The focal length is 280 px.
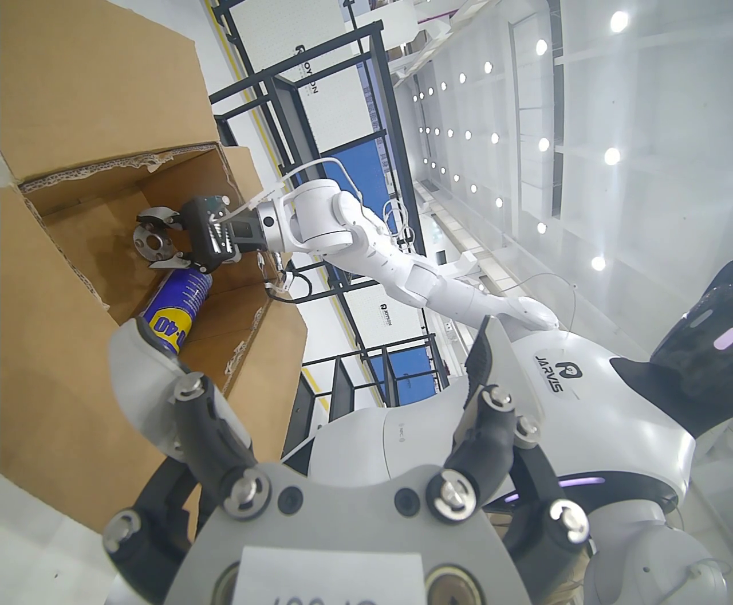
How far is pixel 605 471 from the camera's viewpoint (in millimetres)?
316

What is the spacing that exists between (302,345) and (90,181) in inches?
14.17

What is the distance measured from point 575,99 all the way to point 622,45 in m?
0.83

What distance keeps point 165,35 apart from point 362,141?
2.81 m

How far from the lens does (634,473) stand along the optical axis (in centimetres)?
30.4

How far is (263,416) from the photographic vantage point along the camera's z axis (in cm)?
33.3

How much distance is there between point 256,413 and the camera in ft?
1.06

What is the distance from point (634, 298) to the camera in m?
3.81

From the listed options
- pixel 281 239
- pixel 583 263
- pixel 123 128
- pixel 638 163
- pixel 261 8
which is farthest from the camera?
pixel 583 263

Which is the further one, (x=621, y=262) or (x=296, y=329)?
(x=621, y=262)

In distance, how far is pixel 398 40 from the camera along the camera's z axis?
3.89 metres

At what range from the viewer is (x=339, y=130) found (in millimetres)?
2654

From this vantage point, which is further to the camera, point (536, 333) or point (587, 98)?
point (587, 98)

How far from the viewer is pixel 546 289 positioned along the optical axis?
15.824 ft

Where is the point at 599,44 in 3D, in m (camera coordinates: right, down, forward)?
(3.186, -3.355, 3.038)

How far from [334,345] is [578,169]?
455.2cm

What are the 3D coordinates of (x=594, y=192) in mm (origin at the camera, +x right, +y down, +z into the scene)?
(3658, -1720, 3887)

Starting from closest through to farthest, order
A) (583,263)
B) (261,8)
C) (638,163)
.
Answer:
(261,8) < (638,163) < (583,263)

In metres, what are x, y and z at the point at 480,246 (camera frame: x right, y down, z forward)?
(2.910, -1.375, 6.077)

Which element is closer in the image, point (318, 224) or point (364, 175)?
point (318, 224)

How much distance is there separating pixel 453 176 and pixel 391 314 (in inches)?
174.68

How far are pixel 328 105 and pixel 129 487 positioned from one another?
3133mm

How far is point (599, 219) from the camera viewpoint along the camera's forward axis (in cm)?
394.7
